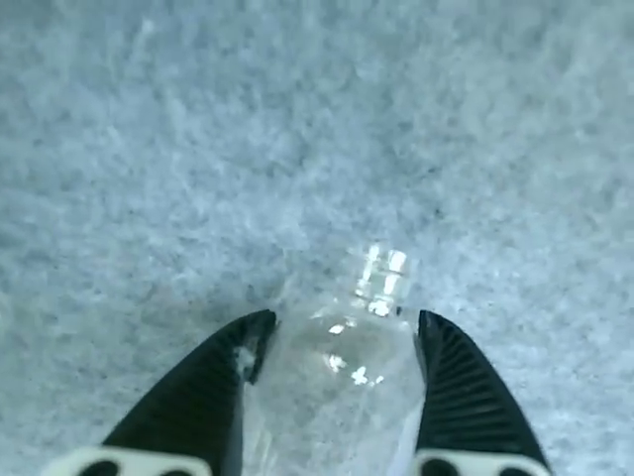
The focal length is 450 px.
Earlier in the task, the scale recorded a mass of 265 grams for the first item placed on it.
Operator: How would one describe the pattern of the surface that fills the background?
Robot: The surface has a mottled, speckled pattern in pale bluish-grey tones.
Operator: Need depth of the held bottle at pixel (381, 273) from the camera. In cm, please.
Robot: Its depth is about 12.2 centimetres.
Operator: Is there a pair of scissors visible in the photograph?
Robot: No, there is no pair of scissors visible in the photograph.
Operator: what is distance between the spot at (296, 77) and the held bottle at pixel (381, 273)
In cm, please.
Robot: Approximately 5.5 centimetres.
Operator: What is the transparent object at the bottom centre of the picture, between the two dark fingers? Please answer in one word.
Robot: Bottle
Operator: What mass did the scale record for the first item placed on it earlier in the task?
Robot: The scale recorded a mass of 265 grams for the first item.
